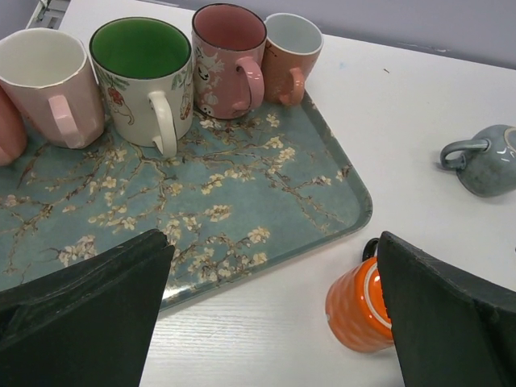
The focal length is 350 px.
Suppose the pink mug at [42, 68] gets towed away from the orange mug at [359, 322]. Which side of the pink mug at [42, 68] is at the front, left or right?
Left
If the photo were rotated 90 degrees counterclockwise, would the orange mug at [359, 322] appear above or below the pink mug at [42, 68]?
Above
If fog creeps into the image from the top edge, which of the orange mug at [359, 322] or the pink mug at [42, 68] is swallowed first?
The pink mug
